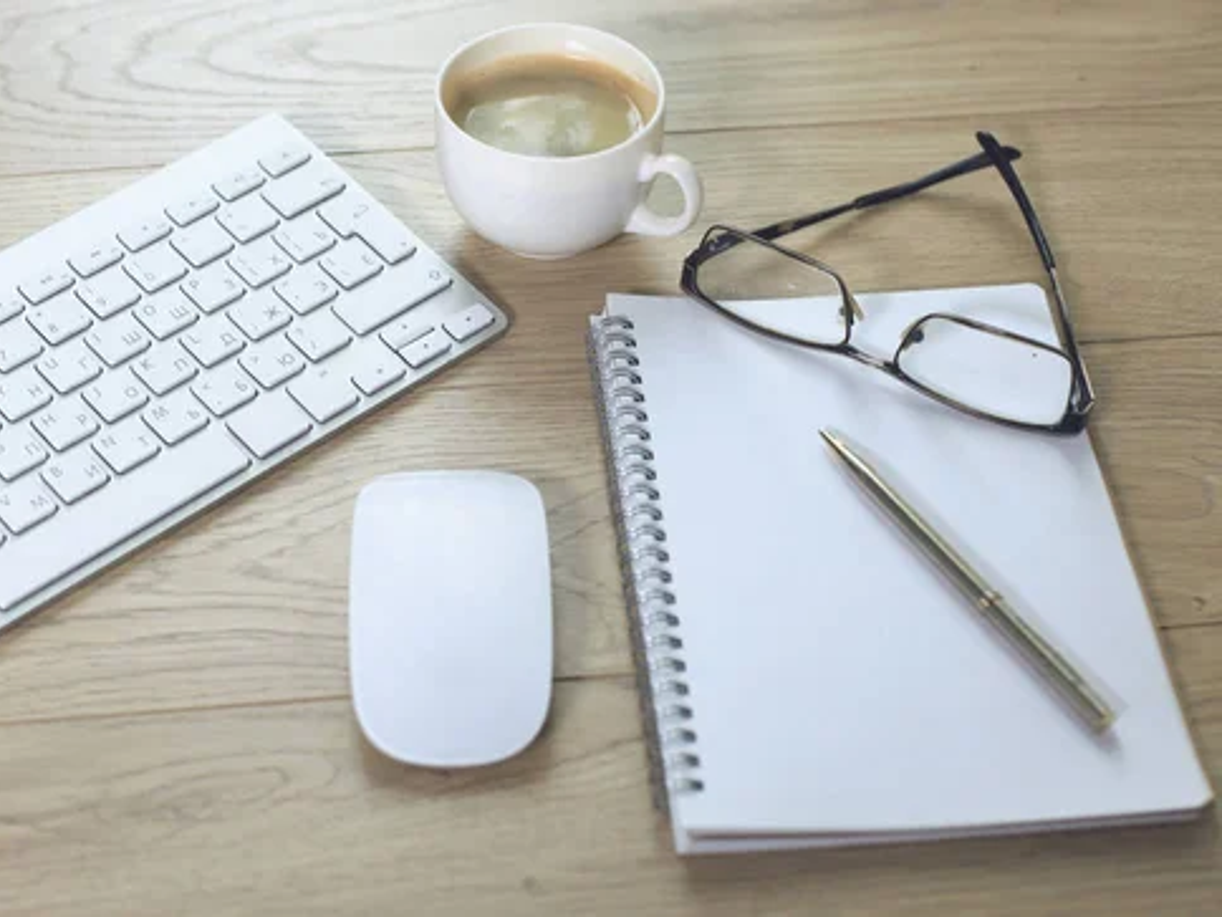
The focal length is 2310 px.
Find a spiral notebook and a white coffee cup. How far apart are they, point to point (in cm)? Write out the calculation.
Spiral notebook: pixel (852, 605), depth ~ 66.2 cm
White coffee cup: pixel (559, 180), depth ~ 71.5 cm
Gap in the image plane ~ 15.2 cm
Depth gap = 71.5 - 66.2 = 5.3 cm
Total distance = sqrt(gap in the image plane**2 + depth gap**2) = sqrt(15.2**2 + 5.3**2) = 16.1 cm
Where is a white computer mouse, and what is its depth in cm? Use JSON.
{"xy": [450, 617], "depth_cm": 64.6}
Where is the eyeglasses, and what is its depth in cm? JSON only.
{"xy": [932, 339], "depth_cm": 73.1}
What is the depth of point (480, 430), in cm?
71.4
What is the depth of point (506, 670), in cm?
64.0
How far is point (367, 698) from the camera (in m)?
0.64
